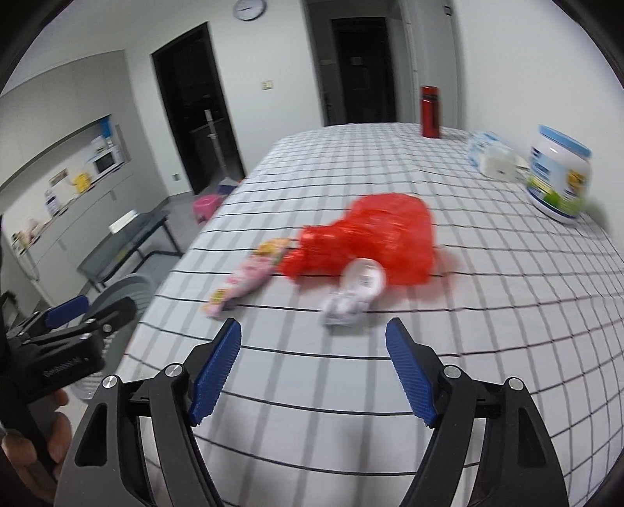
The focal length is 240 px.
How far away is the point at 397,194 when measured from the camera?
223 mm

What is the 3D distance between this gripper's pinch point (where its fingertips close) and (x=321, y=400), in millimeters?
72

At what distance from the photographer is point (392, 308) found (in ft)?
0.70

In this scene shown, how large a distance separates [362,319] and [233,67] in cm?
251.8

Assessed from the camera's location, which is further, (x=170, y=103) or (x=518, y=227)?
(x=170, y=103)

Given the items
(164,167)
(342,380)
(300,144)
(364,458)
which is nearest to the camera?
(364,458)

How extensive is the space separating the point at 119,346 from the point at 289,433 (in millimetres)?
477

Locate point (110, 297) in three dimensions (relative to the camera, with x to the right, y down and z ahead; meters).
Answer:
(-0.425, 0.066, 0.364)

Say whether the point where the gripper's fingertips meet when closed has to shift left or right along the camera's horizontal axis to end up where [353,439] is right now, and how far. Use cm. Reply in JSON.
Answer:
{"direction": "right", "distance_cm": 2.7}

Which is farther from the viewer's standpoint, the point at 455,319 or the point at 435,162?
the point at 435,162

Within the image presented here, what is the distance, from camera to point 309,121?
1980 mm

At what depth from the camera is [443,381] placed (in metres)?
0.07

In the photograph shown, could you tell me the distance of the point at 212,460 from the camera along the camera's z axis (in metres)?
0.13

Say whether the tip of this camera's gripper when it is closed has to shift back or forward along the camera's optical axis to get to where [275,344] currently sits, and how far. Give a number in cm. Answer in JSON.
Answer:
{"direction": "forward", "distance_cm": 7.6}

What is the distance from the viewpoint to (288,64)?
5.144 feet

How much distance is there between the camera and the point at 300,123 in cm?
200.2

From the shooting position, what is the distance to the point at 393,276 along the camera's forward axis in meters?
0.21

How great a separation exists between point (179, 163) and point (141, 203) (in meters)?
0.69

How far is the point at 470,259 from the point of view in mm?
239

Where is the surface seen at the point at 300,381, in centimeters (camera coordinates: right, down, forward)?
(-1.0, 9.1, 17.5)

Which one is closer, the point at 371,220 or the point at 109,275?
the point at 371,220

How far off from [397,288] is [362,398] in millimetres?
115

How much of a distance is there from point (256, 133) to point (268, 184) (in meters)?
2.06

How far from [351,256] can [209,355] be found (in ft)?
0.55

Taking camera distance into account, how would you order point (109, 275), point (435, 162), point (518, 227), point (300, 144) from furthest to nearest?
1. point (109, 275)
2. point (300, 144)
3. point (435, 162)
4. point (518, 227)

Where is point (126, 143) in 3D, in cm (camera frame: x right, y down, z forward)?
(-219.7, -144.2, 190.0)

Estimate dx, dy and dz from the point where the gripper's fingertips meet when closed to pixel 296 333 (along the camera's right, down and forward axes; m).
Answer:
(-0.016, 0.024, 0.081)
